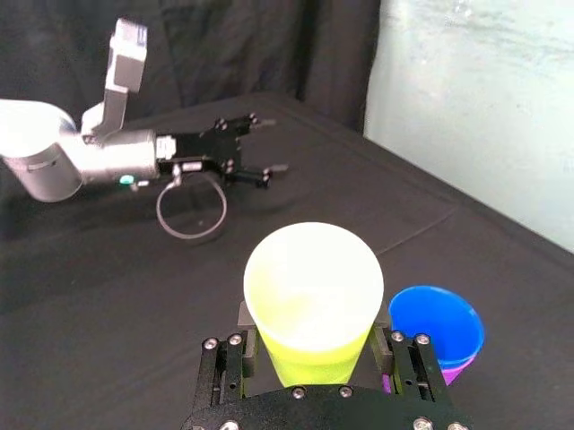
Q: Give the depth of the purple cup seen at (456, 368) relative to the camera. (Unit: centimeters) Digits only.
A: 23.4
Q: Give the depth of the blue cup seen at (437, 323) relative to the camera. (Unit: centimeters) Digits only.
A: 28.9
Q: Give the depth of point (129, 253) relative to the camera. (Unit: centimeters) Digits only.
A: 43.9
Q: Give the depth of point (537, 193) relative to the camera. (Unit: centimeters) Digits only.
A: 69.1
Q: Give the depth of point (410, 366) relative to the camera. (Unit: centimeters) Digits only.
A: 14.7
